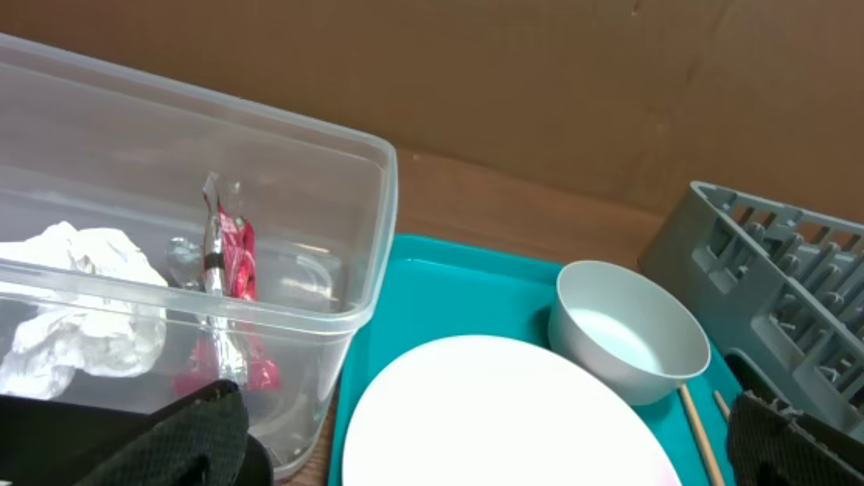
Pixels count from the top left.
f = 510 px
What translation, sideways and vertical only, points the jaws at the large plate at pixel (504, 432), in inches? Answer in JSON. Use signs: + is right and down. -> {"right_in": 0.4, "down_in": 6.3}
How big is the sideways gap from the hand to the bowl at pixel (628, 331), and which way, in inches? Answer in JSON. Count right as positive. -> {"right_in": 4.5}
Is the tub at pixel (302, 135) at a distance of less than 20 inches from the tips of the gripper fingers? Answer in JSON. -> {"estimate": true}
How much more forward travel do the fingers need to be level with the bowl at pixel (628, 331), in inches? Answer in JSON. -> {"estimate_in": 10.3}
